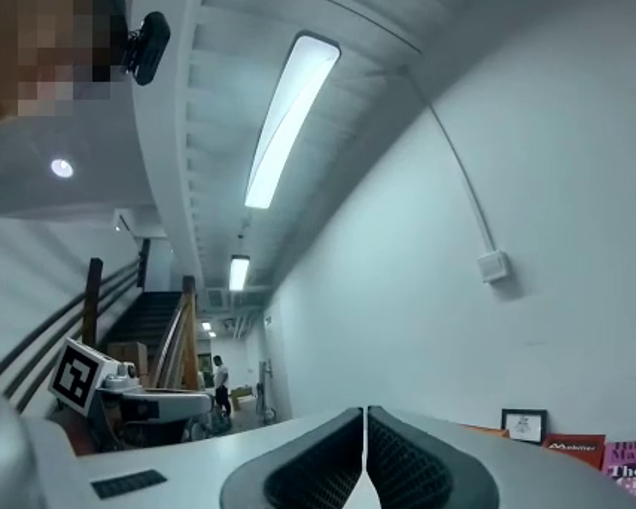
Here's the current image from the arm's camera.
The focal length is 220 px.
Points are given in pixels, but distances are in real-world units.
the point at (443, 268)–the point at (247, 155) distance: 160 centimetres
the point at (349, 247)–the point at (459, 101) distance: 104 centimetres
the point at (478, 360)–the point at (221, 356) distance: 509 centimetres
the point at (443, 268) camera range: 80 centimetres
